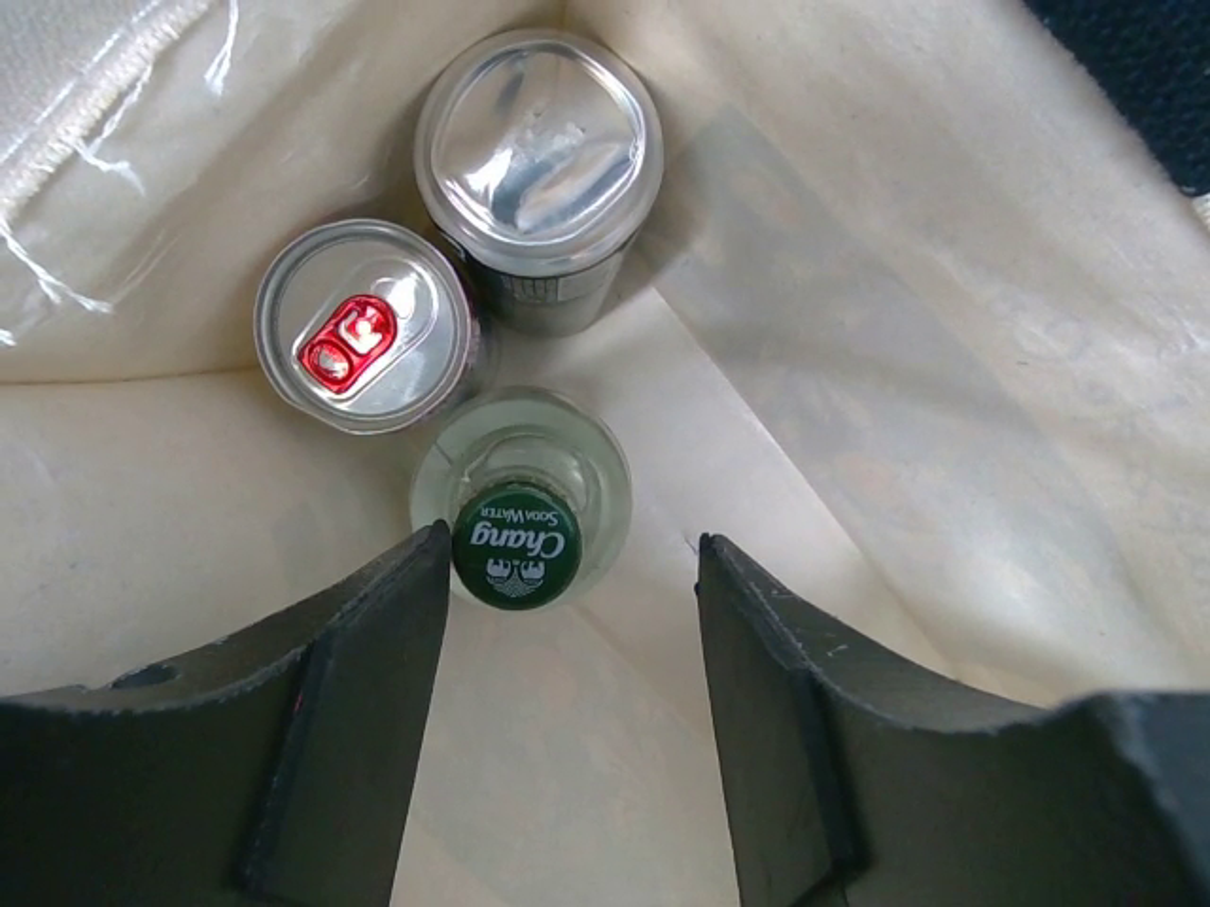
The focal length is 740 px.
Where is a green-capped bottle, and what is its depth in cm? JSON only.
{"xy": [526, 477], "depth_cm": 16.2}
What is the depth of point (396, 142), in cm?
16.8
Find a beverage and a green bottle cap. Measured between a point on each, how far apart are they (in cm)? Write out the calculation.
Beverage: pixel (539, 140), depth ≈ 16.3 cm
Green bottle cap: pixel (518, 547), depth ≈ 15.2 cm
Gap across the image ≈ 8.9 cm
Depth gap = 16.3 - 15.2 = 1.1 cm
Straight-line distance = sqrt(gap across the image^2 + depth gap^2) = sqrt(8.9^2 + 1.1^2) = 9.0 cm
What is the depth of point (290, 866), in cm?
7.7
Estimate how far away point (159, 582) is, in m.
0.114
